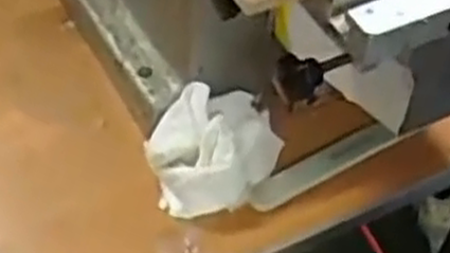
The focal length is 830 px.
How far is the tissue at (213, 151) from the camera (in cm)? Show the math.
Edges: (198, 82), (198, 219)
Actual span ~ 9.7 cm
Apparent span = 219 - 82 = 137 px
Distance = focal length * actual span / apparent span = 830 * 9.7 / 137 = 58.8 cm
